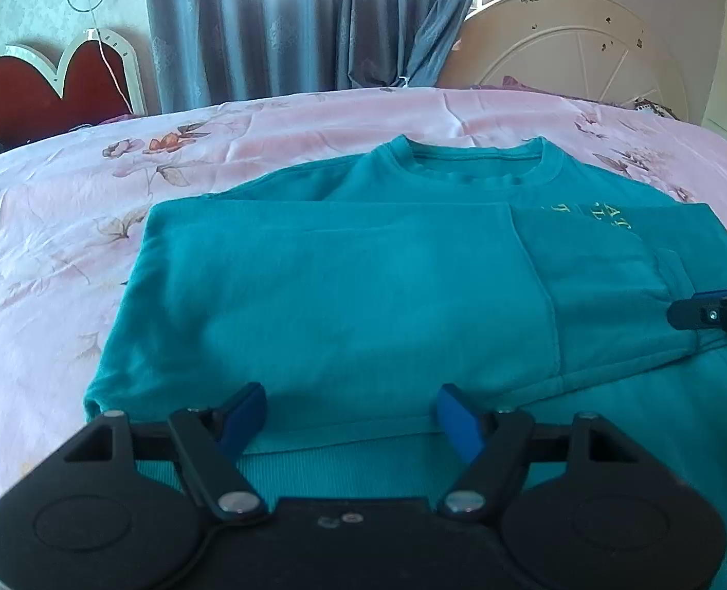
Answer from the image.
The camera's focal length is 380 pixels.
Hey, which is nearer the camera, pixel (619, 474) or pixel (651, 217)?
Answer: pixel (619, 474)
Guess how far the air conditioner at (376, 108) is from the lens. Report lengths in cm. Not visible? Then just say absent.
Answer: absent
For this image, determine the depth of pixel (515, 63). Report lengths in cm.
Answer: 141.6
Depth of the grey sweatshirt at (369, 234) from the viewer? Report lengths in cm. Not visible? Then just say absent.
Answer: absent
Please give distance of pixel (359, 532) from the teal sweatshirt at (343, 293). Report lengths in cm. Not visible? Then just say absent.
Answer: 15.2
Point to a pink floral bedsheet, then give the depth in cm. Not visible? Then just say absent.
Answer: (29, 241), 23.7 cm
